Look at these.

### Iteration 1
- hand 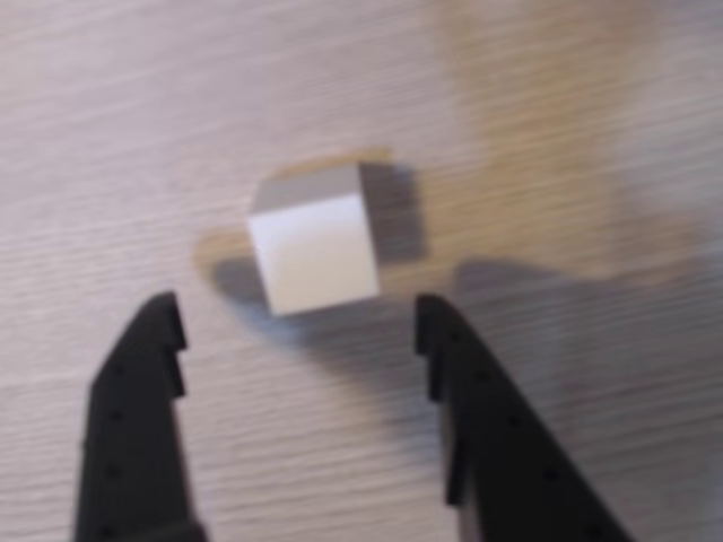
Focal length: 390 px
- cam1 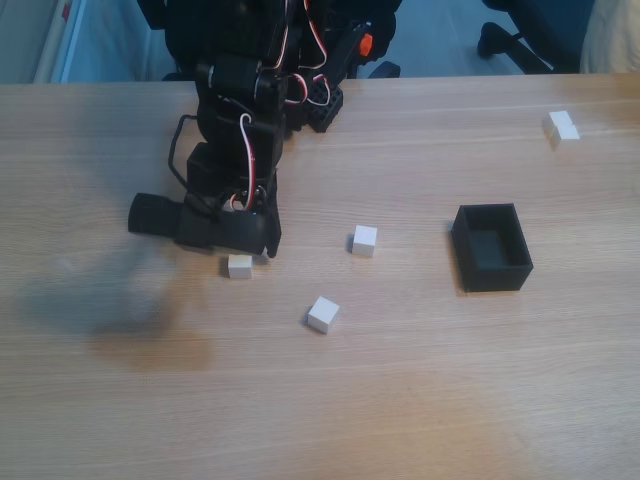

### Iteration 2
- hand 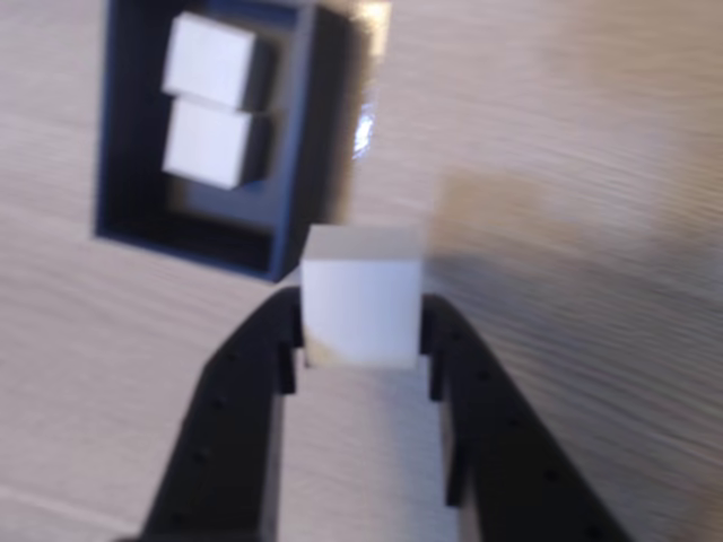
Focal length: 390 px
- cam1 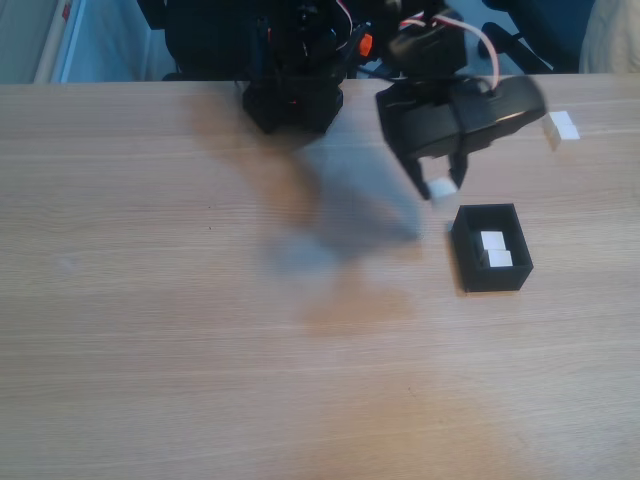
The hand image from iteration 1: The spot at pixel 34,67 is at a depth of 0.120m.
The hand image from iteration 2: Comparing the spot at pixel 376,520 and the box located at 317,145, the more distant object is the spot at pixel 376,520.
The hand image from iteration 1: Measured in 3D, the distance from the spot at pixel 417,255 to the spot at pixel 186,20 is 0.102m.
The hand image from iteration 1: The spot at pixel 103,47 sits 0.120m from the camera.
